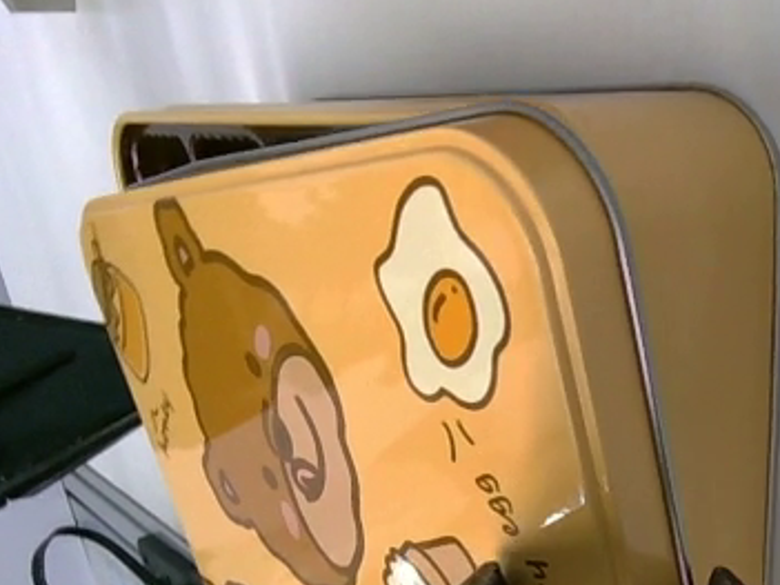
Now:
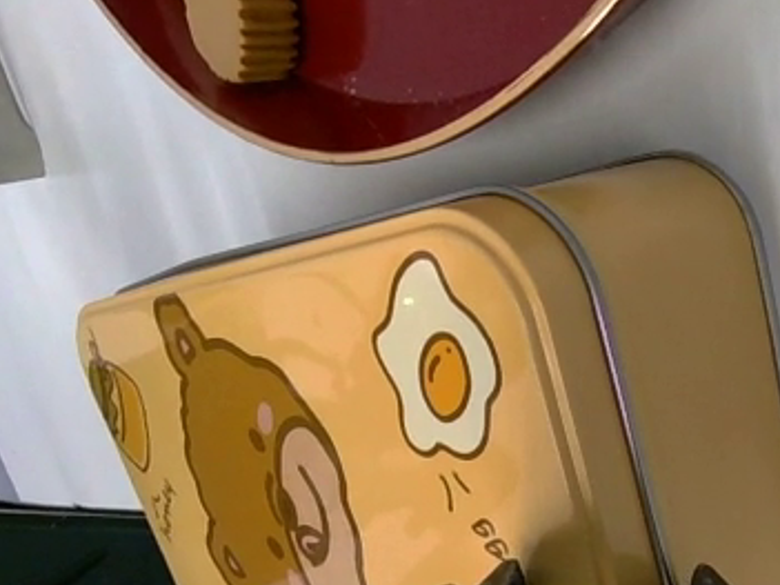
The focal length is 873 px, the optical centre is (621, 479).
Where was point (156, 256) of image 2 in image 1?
[168, 99]
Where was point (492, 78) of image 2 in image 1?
out of view
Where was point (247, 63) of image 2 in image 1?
out of view
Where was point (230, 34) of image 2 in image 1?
out of view
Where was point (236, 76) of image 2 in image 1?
out of view
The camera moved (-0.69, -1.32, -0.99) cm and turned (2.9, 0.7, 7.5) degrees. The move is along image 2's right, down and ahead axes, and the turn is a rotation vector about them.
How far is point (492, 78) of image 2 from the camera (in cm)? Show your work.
Same point in image 1: out of view, so can't triangulate
Estimated depth ≈ 18.7 cm
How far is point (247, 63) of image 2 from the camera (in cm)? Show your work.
Same point in image 1: out of view, so can't triangulate
Estimated depth ≈ 21.5 cm
